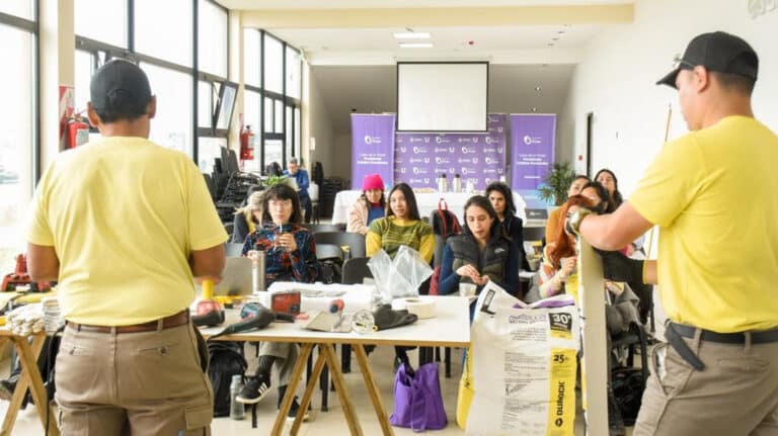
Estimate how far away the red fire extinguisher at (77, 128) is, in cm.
641.4
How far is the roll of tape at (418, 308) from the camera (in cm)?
318.0
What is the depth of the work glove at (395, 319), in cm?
301.6
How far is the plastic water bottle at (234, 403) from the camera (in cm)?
389.6
